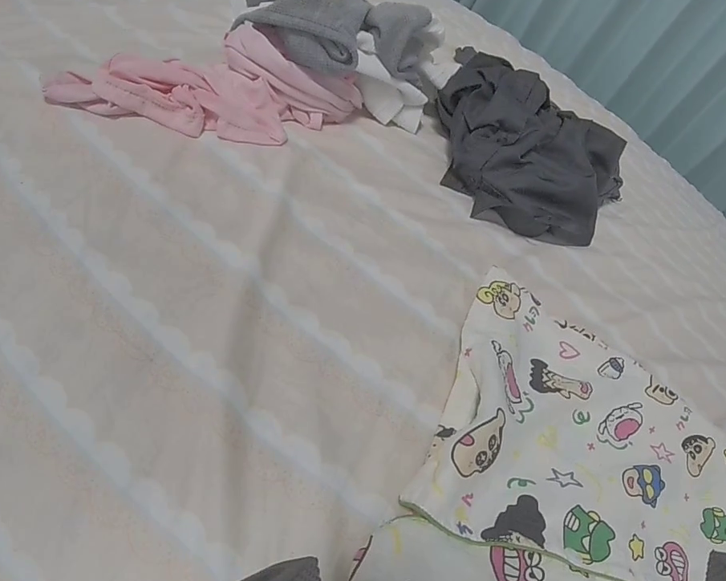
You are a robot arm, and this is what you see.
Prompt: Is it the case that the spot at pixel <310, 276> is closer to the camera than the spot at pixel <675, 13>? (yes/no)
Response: yes

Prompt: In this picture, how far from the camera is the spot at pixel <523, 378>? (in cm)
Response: 31.6 centimeters

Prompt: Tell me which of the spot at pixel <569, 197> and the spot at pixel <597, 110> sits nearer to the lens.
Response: the spot at pixel <569, 197>

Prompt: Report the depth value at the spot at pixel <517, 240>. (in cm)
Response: 44.8 centimeters

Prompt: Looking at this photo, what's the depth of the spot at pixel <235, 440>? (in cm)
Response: 24.1 centimeters

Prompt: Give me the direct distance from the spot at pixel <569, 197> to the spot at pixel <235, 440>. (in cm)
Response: 44.1 centimeters

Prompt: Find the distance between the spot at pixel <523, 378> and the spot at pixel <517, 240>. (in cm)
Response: 19.1 centimeters

